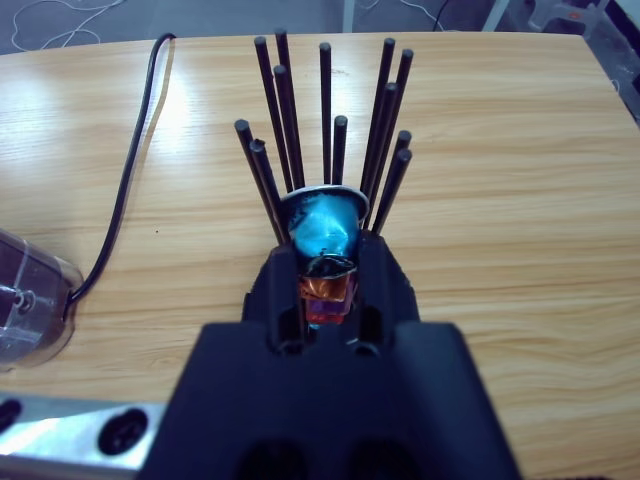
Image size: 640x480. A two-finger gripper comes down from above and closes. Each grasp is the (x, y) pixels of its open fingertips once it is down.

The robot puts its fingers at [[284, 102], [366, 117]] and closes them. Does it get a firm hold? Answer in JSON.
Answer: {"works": true}

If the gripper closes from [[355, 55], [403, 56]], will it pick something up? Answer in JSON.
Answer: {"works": false, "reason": "misses"}

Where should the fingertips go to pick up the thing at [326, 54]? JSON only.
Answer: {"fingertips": [[297, 112], [351, 113]]}

